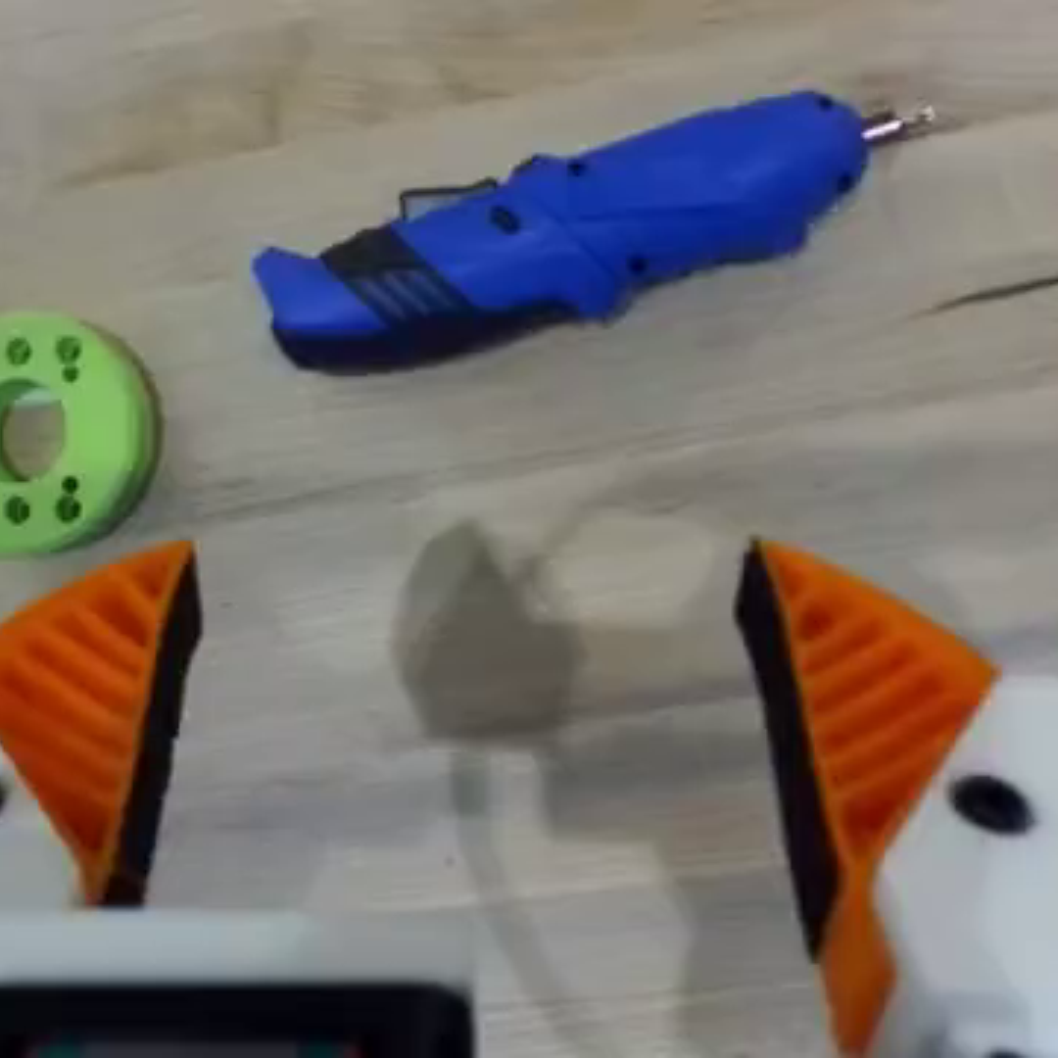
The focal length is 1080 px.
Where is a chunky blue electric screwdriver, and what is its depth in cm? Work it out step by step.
Pixel: (533, 251)
Edges: (274, 315), (865, 159)
Size in the image = sqrt((865 - 274)**2 + (315 - 159)**2) = 611 px
Actual size ~ 19.6 cm
Depth = focal length * actual size / size in the image = 1080 * 19.6 / 611 = 34.6 cm
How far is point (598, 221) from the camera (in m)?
0.342
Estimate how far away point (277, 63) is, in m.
0.405
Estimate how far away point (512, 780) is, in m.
0.377
